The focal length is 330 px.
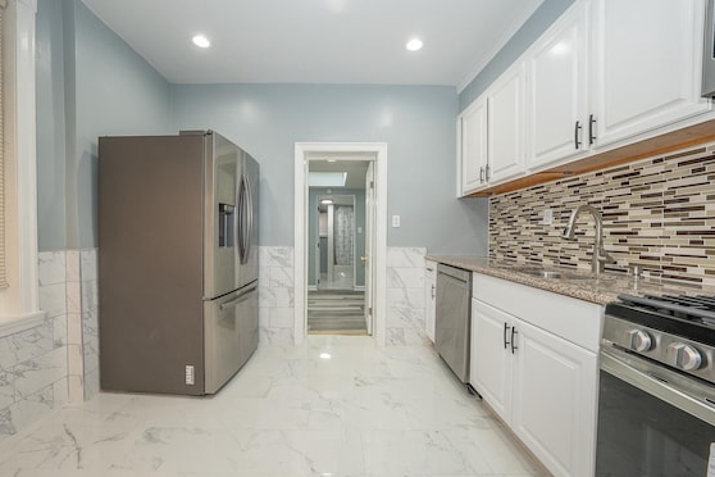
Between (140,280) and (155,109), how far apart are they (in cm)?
169

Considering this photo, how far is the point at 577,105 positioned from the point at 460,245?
1.81 metres

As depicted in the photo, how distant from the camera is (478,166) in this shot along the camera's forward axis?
113 inches

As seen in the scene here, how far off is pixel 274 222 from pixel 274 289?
67 centimetres

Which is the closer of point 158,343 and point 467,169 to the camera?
point 158,343

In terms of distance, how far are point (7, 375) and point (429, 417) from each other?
236 centimetres

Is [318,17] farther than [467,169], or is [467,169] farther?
[467,169]

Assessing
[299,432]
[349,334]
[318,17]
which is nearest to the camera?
[299,432]

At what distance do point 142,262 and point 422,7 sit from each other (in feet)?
8.19

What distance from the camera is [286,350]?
10.3ft

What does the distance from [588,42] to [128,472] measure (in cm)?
297

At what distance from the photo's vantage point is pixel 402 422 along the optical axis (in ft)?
6.55

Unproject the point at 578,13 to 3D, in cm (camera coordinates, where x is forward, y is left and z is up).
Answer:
(173, -108, 111)

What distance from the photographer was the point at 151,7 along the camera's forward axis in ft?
7.07

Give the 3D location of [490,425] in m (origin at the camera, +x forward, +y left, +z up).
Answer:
(2.00, -0.77, -1.10)

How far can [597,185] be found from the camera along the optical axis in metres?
2.05

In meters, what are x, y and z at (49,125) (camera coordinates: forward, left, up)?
(1.94, 1.88, 0.69)

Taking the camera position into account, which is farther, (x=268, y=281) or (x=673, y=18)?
(x=268, y=281)

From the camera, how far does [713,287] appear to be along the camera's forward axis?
1.43 metres

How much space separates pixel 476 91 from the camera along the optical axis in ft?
9.95

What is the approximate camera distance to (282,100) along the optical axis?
3.27m

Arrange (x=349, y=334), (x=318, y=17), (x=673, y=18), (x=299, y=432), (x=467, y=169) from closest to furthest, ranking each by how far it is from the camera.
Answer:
(x=673, y=18), (x=299, y=432), (x=318, y=17), (x=467, y=169), (x=349, y=334)

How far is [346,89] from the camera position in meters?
3.31
